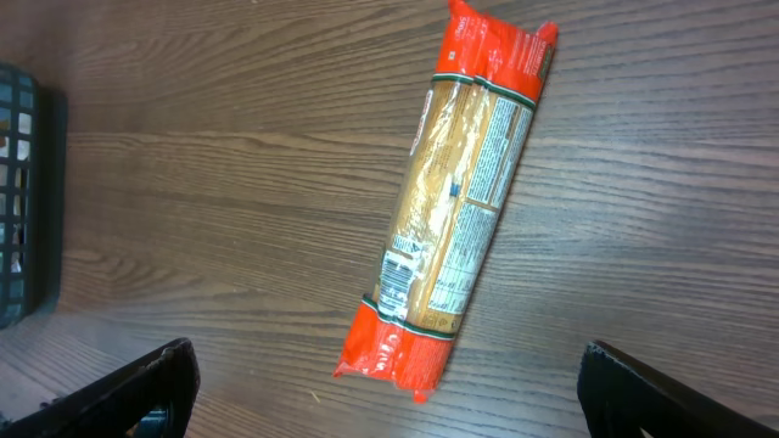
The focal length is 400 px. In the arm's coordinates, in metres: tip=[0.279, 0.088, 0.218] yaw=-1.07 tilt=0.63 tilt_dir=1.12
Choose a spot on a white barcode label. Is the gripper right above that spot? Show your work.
White barcode label: at (396, 278)
Spot straight below the gripper: (503, 282)
Offset right in the image ≈ -0.071 m
Offset up in the image ≈ 0.004 m
Image right, in the arm's axes = (cos(yaw), sin(yaw)) = (cos(-1.07), sin(-1.07)) = (0.480, -0.877)
Image up, in the arm's axes = (-sin(yaw), cos(yaw)) = (0.877, 0.480)
Move = offset right × image right + offset up × image up = -0.071 × (0.480, -0.877) + 0.004 × (0.877, 0.480) = (-0.031, 0.064) m
New position = tip + move = (0.279, 0.088) + (-0.031, 0.064) = (0.248, 0.152) m
Distance to move = √((-0.031)² + 0.064²) = 0.071 m
Lined up (within 0.02 m)? 0.071 ≥ 0.02, so no
